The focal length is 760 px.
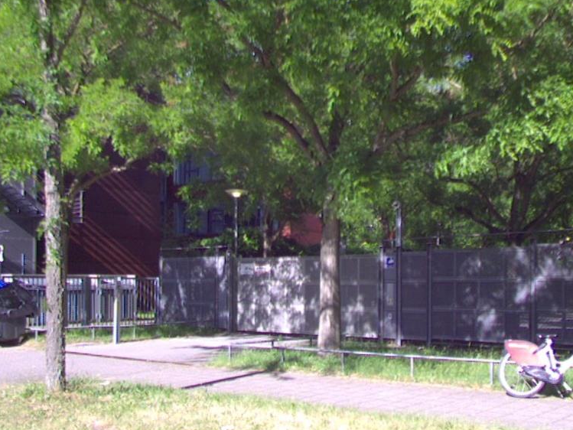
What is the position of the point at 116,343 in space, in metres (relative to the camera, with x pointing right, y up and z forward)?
(-4.21, -3.09, 18.75)

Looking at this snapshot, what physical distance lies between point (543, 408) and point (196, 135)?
1028cm

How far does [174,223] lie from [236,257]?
811 inches

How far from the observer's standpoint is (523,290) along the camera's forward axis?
16127 mm

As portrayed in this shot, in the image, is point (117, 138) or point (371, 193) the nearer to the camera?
point (371, 193)

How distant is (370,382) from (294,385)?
1121mm

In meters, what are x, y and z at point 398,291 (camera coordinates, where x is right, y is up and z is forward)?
(2.69, -1.78, 18.21)

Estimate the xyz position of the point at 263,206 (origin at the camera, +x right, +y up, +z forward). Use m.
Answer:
(-0.73, 0.25, 24.43)

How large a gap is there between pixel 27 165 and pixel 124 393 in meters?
7.90

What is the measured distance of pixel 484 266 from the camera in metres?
16.8

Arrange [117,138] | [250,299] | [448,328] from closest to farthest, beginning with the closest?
[117,138], [448,328], [250,299]

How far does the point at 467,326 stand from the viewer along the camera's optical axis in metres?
17.0

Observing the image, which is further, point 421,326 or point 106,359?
point 421,326

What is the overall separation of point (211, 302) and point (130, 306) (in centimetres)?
275

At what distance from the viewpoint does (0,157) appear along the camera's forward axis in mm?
16632

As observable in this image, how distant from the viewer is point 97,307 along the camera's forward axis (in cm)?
2681

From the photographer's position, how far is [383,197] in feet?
34.9

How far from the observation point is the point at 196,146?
1662 centimetres

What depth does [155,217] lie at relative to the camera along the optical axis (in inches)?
1418

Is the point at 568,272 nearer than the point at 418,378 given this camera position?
No

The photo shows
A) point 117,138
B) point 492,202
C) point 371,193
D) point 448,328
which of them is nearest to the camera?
point 371,193

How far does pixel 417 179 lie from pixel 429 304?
2896 millimetres

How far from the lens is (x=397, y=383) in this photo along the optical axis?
35.2 feet
